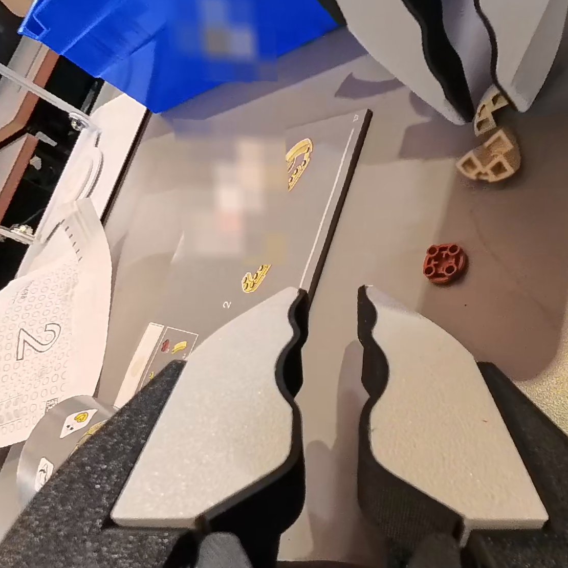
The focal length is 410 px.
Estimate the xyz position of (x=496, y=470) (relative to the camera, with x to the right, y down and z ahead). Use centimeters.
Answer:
(3.6, 3.2, 6.3)

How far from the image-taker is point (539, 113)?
0.147 metres

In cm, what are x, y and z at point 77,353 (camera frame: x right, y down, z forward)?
(-14.5, 5.4, 31.6)

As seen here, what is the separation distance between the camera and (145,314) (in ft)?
0.928

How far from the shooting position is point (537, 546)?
0.168 ft

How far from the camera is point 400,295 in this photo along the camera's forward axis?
6.15 inches

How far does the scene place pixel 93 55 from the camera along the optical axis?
351 mm

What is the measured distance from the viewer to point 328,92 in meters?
0.244

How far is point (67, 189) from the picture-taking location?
1.575 feet

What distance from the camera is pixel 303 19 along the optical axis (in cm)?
26.3

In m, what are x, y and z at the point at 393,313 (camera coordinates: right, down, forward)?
(0.030, 0.009, 0.108)

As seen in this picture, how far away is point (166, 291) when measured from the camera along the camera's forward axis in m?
0.271
